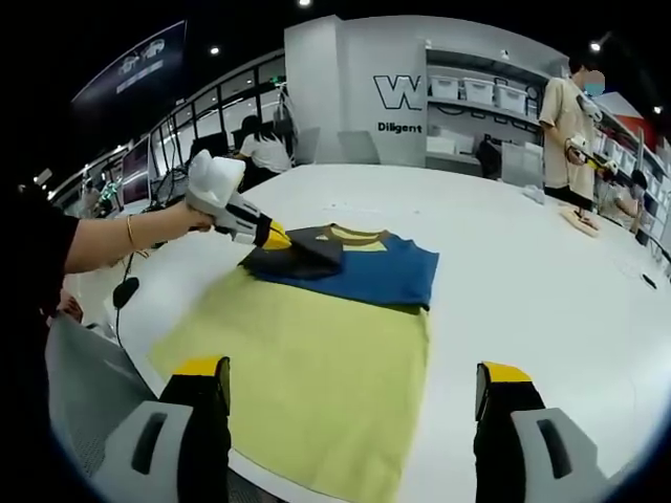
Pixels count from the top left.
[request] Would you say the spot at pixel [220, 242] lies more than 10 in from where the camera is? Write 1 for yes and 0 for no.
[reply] 1
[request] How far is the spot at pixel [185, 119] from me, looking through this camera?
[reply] Close to 319.0 cm.
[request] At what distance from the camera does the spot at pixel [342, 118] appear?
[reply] Somewhere near 216.6 cm.
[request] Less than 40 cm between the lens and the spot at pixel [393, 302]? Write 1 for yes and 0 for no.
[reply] 1
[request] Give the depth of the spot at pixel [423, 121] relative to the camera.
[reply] Roughly 208.9 cm from the viewpoint.
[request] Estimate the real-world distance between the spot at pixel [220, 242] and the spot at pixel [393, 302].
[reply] Straight line: 43.8 cm.
